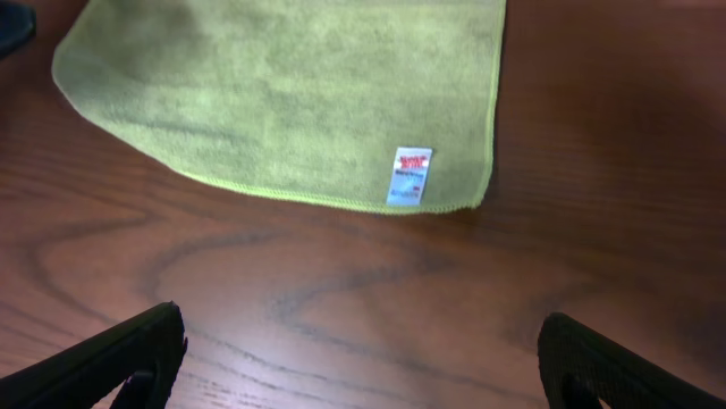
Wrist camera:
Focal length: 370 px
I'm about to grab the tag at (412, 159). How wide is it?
20 mm

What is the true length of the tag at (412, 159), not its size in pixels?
36 mm

